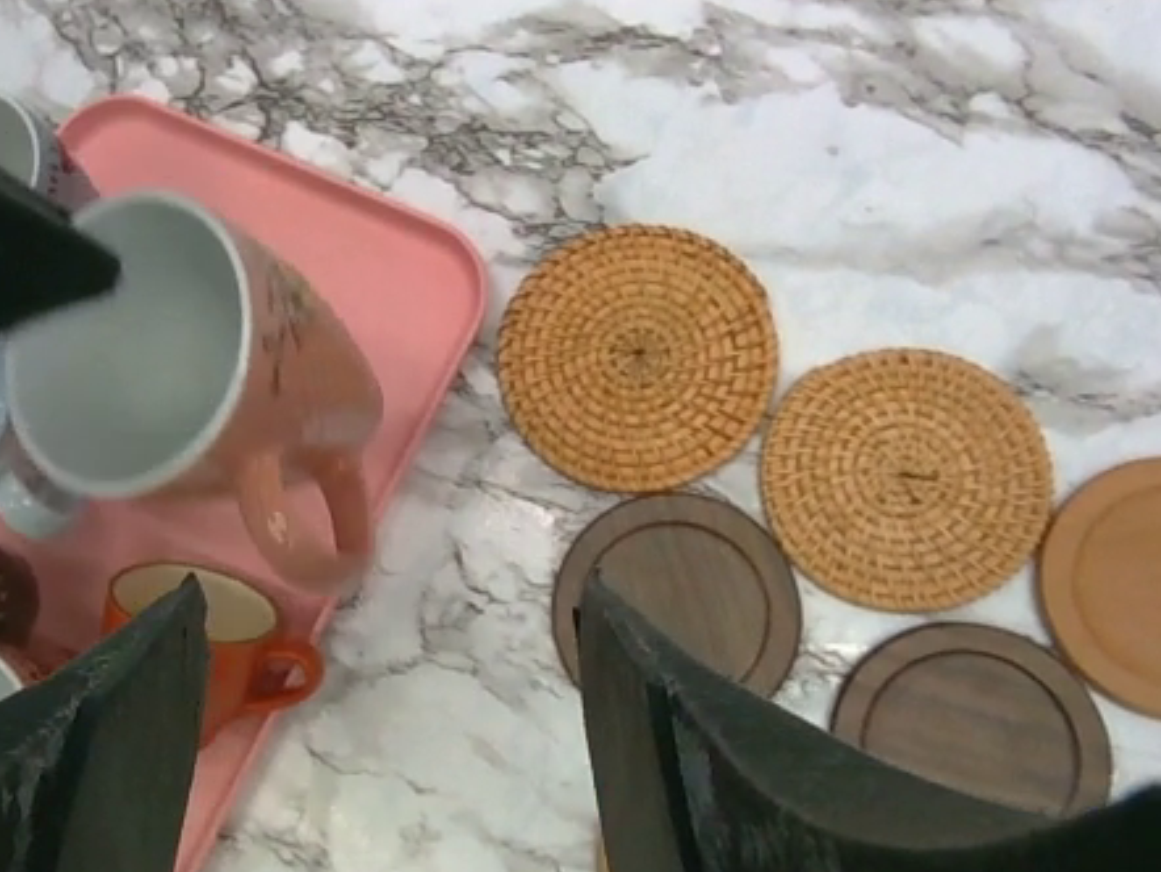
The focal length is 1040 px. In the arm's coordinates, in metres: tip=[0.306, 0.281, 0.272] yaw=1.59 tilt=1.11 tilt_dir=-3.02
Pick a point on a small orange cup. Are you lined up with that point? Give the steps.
Small orange cup: pixel (253, 647)
Spot straight below the gripper: (559, 675)
Gap right in the picture: about -0.104 m
Gap up in the picture: about 0.010 m
Picture right, in the arm's axes = (cos(yaw), sin(yaw)) = (cos(1.59), sin(1.59)) = (-0.019, 1.000)
Picture up, in the arm's axes = (-sin(yaw), cos(yaw)) = (-1.000, -0.019)
Move = gap right * picture right + gap up * picture up = -0.104 * (-0.019, 1.000) + 0.010 * (-1.000, -0.019) = (-0.008, -0.104) m
Goal = tip + move = (0.306, 0.281) + (-0.008, -0.104) = (0.298, 0.177) m
Length of the move = sqrt((-0.008)^2 + (-0.104)^2) = 0.104 m
Lined up (within 0.02 m)? 0.104 >= 0.02, so no
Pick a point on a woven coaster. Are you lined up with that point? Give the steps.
Woven coaster: pixel (639, 337)
Spot straight below the gripper: (559, 675)
Gap right in the picture: about 0.037 m
Gap up in the picture: about 0.128 m
Picture right, in the arm's axes = (cos(yaw), sin(yaw)) = (cos(1.59), sin(1.59)) = (-0.019, 1.000)
Picture up, in the arm's axes = (-sin(yaw), cos(yaw)) = (-1.000, -0.019)
Move = gap right * picture right + gap up * picture up = 0.037 * (-0.019, 1.000) + 0.128 * (-1.000, -0.019) = (-0.129, 0.035) m
Goal = tip + move = (0.306, 0.281) + (-0.129, 0.035) = (0.177, 0.316) m
Length of the move = sqrt((-0.129)^2 + 0.035^2) = 0.134 m
Lined up (within 0.02 m)? 0.134 >= 0.02, so no
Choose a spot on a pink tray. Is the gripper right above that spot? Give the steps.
Pink tray: pixel (405, 279)
Spot straight below the gripper: (559, 675)
Gap right in the picture: about -0.056 m
Gap up in the picture: about 0.162 m
Picture right, in the arm's axes = (cos(yaw), sin(yaw)) = (cos(1.59), sin(1.59)) = (-0.019, 1.000)
Picture up, in the arm's axes = (-sin(yaw), cos(yaw)) = (-1.000, -0.019)
Move = gap right * picture right + gap up * picture up = -0.056 * (-0.019, 1.000) + 0.162 * (-1.000, -0.019) = (-0.161, -0.059) m
Goal = tip + move = (0.306, 0.281) + (-0.161, -0.059) = (0.145, 0.222) m
Length of the move = sqrt((-0.161)^2 + (-0.059)^2) = 0.171 m
Lined up (within 0.02 m)? 0.171 >= 0.02, so no
